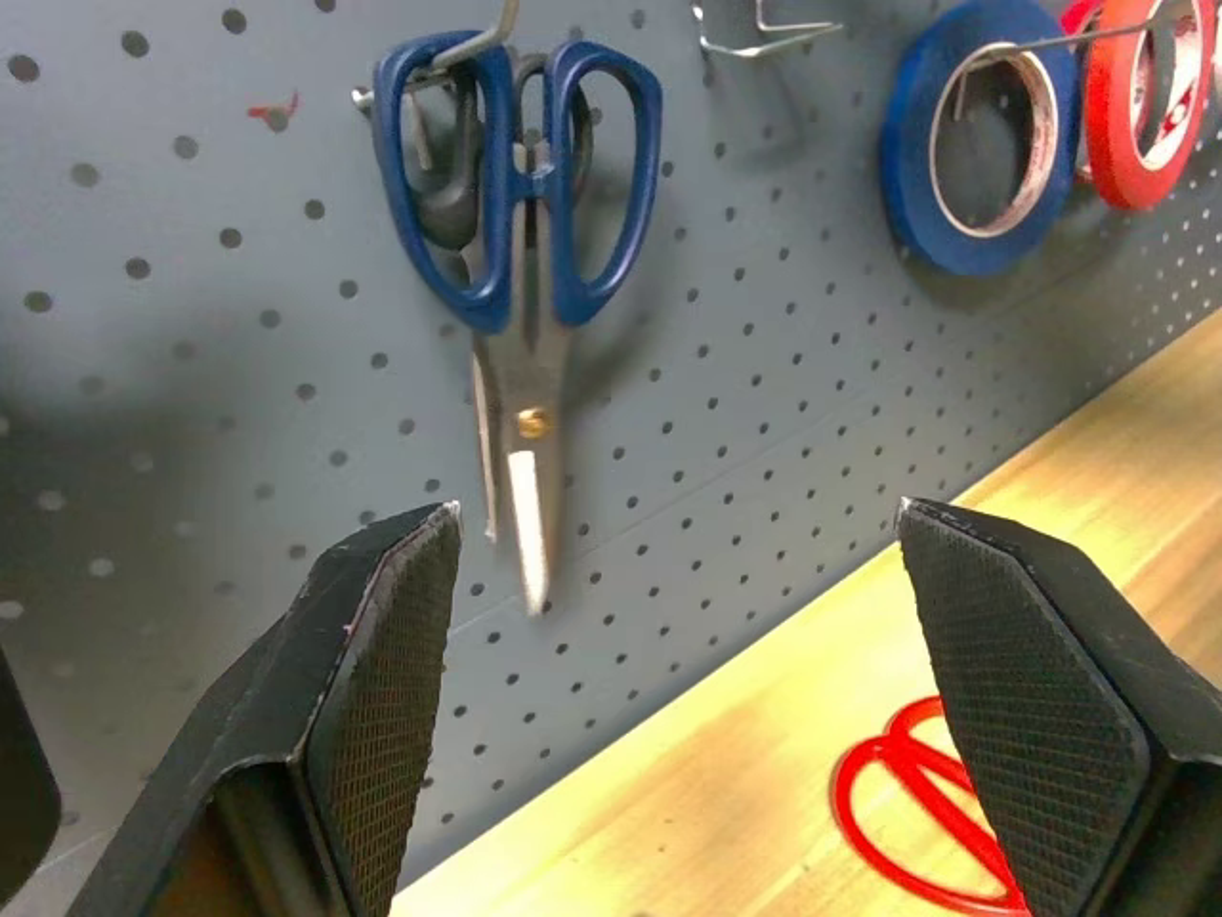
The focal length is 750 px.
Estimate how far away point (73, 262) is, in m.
0.197
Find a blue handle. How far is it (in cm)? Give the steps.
Pixel: (579, 297)
Edge pixels: (599, 311), (604, 49)
Size in pixels = √((604 − 599)² + (311 − 49)²) = 262 px
True size ≈ 7.4 cm
Distance from the camera = focal length × true size / size in pixels = 750 × 7.4 / 262 = 21.2 cm
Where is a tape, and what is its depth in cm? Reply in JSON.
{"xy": [961, 249], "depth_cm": 34.7}
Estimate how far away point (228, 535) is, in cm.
24.1
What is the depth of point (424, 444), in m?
0.262
